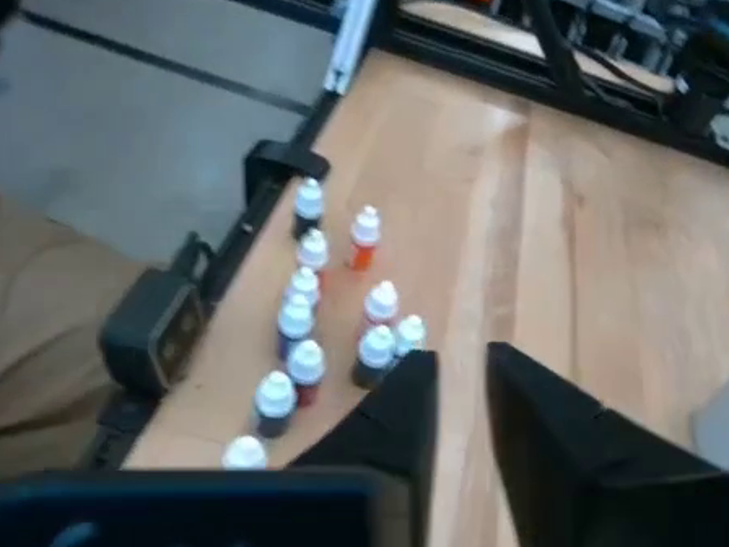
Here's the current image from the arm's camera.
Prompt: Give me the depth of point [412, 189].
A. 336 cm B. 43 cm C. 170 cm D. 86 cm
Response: B

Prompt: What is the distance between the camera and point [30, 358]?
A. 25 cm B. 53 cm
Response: B

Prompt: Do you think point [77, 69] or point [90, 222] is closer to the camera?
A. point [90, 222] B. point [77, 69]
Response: A

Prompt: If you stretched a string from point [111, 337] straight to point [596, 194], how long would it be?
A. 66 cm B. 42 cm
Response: B

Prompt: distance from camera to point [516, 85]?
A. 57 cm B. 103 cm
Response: A

